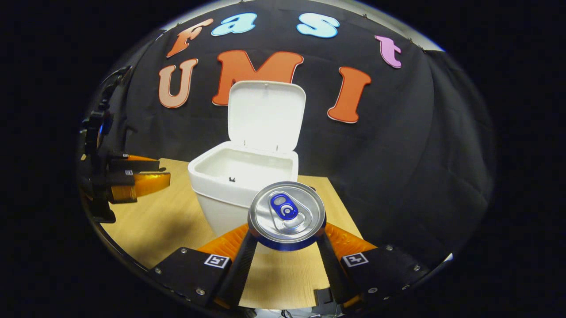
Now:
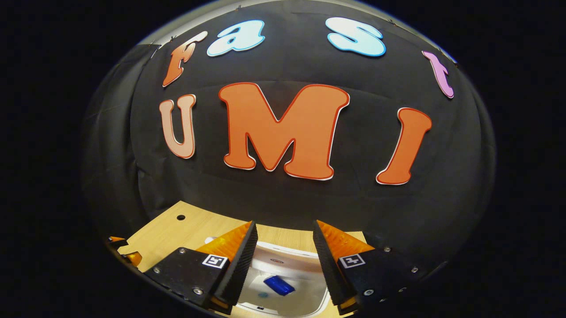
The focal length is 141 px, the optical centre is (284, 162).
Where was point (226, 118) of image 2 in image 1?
[219, 71]
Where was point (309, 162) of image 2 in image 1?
hidden
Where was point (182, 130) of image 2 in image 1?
[179, 85]
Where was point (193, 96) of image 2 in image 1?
[195, 59]
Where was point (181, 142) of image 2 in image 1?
[175, 94]
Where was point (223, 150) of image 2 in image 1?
[212, 94]
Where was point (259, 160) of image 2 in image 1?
hidden
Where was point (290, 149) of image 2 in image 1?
hidden
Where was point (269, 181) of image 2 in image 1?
hidden
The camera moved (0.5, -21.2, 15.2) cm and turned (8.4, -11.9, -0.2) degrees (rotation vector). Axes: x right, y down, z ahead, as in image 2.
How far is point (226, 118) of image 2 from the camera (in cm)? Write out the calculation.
Match in image 1: (219, 71)
Lens distortion: too large to triangulate
Depth ≈ 37.5 cm
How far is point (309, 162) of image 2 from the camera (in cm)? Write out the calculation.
Match in image 1: hidden, so can't triangulate
Depth ≈ 39.0 cm
